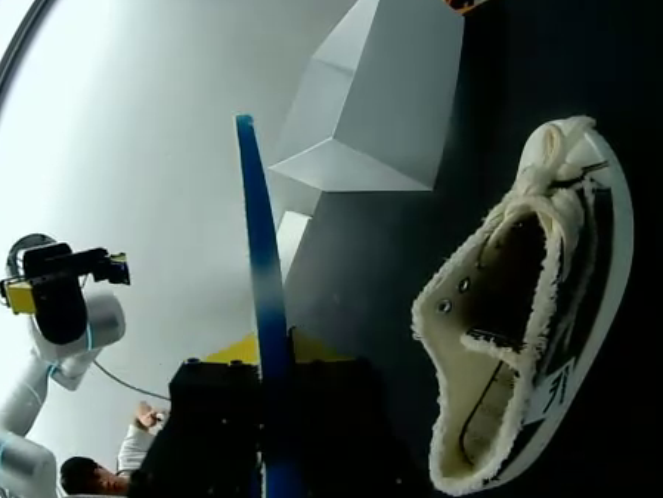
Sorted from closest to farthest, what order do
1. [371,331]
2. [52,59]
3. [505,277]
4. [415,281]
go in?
[505,277], [415,281], [371,331], [52,59]

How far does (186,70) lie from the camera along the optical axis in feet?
3.989

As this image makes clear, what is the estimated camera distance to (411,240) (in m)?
0.367

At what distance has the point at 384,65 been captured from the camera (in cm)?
30.6

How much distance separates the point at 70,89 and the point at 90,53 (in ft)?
0.725

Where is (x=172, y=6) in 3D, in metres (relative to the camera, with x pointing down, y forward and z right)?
(-1.268, 1.098, -0.784)

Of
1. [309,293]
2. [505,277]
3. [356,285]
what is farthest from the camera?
[309,293]

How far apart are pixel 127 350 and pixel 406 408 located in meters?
1.628

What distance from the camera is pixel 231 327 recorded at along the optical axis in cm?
153.9

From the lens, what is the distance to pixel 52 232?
1.115 m

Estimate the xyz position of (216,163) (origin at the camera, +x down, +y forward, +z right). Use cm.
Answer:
(-40.6, 136.7, -54.2)

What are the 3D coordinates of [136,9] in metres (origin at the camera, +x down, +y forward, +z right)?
(-1.262, 1.029, -0.977)

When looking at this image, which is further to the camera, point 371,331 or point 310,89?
point 310,89

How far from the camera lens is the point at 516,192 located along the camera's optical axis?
15.4cm

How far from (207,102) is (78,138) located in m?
0.699

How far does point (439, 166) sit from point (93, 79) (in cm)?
165.0

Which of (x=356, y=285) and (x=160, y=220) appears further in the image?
(x=160, y=220)

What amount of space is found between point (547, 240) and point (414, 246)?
0.228 meters

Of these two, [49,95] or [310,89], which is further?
[49,95]

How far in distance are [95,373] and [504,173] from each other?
1.960 m

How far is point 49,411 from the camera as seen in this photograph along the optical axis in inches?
46.42

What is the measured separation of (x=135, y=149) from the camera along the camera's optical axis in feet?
3.972

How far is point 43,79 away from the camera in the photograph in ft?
3.004
